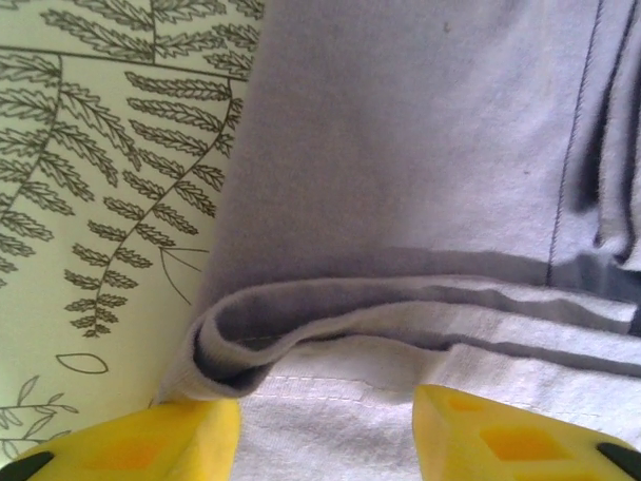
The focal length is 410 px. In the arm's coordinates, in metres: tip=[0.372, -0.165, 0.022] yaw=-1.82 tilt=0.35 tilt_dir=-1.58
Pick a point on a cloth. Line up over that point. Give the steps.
Cloth: at (429, 222)
Spot straight below the gripper: (317, 395)
Gap right in the image: about 0.027 m
Gap up in the image: about 0.040 m
Image right, in the arm's axes = (cos(yaw), sin(yaw)) = (cos(-1.82), sin(-1.82)) = (-0.247, -0.969)
Image up, in the arm's axes = (-sin(yaw), cos(yaw)) = (0.969, -0.247)
Move = gap right * image right + gap up * image up = 0.027 * (-0.247, -0.969) + 0.040 * (0.969, -0.247) = (0.032, -0.036) m
New position = tip + move = (0.372, -0.165) + (0.032, -0.036) = (0.404, -0.201) m
Length of the move = sqrt(0.032^2 + (-0.036)^2) = 0.048 m
Already lined up (within 0.02 m)? 0.048 >= 0.02, so no
